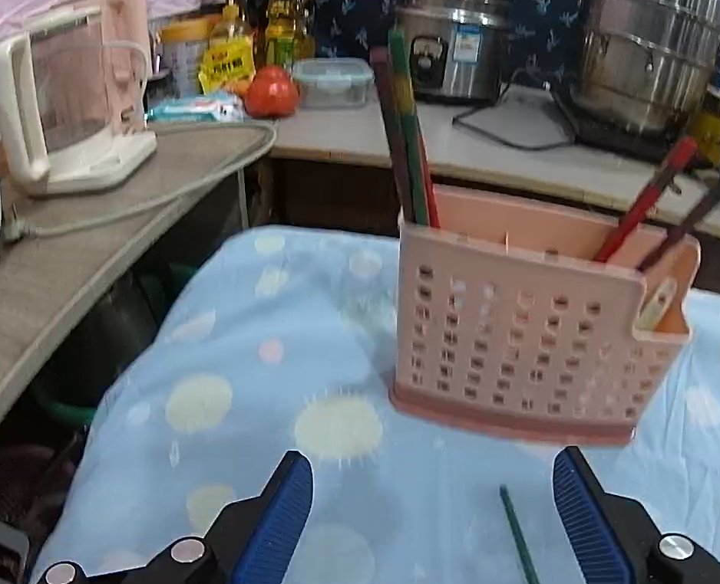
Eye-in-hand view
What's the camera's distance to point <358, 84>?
About 798 millimetres from the camera.
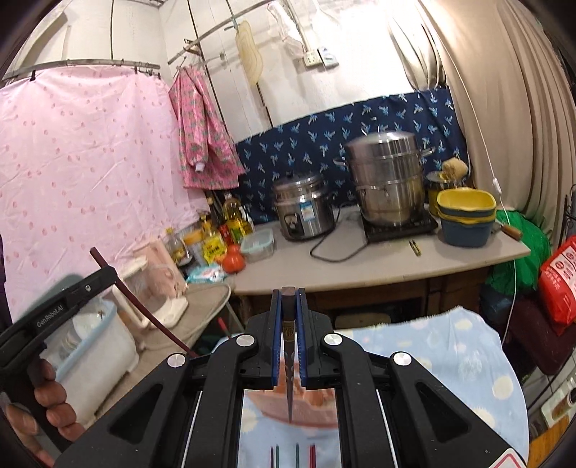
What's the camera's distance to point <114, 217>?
About 685 millimetres from the camera.
